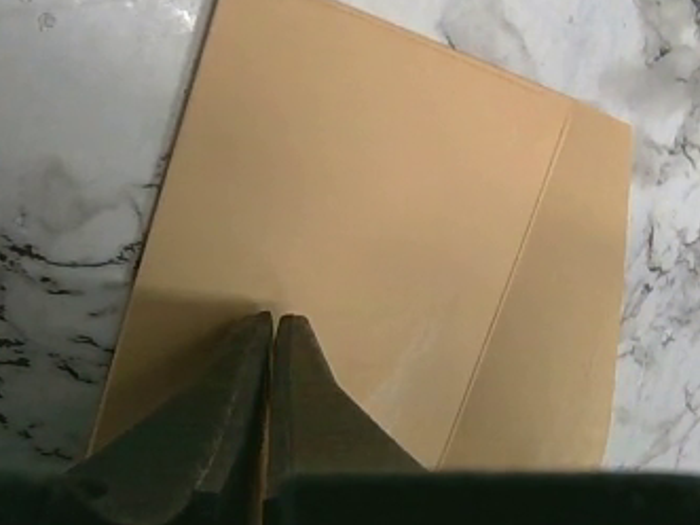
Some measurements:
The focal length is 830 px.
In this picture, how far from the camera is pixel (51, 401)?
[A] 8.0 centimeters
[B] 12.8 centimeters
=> B
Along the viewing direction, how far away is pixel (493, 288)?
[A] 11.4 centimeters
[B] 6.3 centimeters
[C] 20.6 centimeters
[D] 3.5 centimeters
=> C
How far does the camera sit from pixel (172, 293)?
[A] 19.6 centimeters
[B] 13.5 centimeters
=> B
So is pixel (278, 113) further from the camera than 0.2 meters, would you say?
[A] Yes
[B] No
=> B
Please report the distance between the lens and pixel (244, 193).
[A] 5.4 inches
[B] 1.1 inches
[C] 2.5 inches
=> A
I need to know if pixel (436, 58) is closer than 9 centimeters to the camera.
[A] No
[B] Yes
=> A
